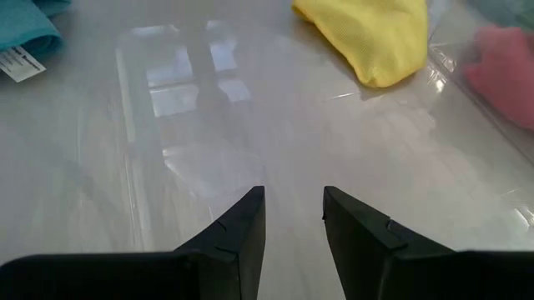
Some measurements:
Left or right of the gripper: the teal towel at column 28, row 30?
Left

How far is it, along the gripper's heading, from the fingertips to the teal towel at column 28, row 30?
~114 mm

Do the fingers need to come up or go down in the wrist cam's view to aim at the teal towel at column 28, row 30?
Up

